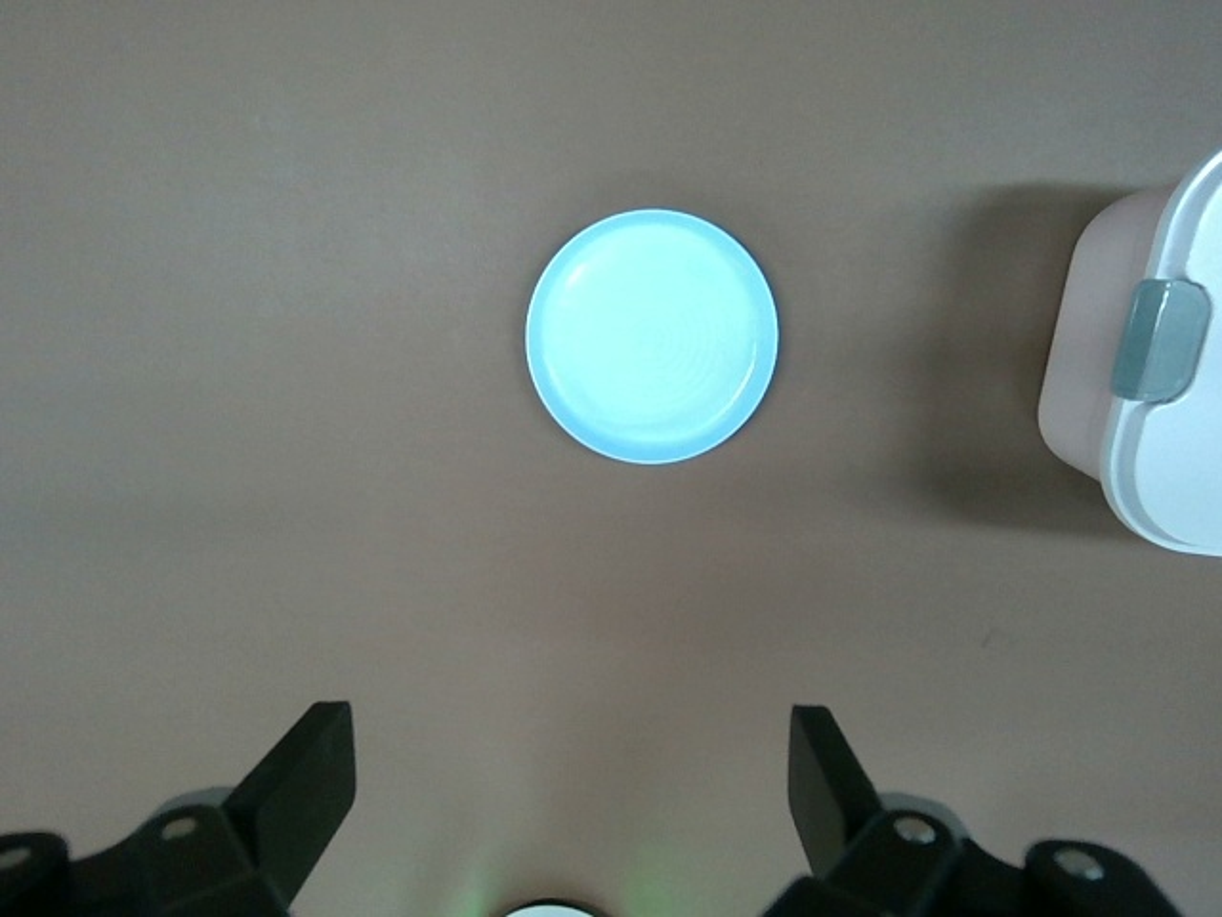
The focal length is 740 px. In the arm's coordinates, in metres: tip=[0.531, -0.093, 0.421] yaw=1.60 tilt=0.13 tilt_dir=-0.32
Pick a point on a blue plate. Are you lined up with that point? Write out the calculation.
Blue plate: at (652, 319)
Going straight down, the gripper lands at: (627, 435)
Gap right in the picture ≈ 0.021 m
Gap up in the picture ≈ 0.087 m
Picture right, in the arm's axes = (cos(yaw), sin(yaw)) = (cos(1.60), sin(1.60)) = (-0.029, 1.000)
Picture up, in the arm's axes = (-sin(yaw), cos(yaw)) = (-1.000, -0.029)
Move = gap right · picture right + gap up · picture up = 0.021 · (-0.029, 1.000) + 0.087 · (-1.000, -0.029) = (-0.088, 0.018) m
Target = tip + move = (0.531, -0.093) + (-0.088, 0.018) = (0.443, -0.075) m
Distance to move = √((-0.088)² + 0.018²) = 0.090 m
Lined up (within 0.02 m)? 0.090 ≥ 0.02, so no
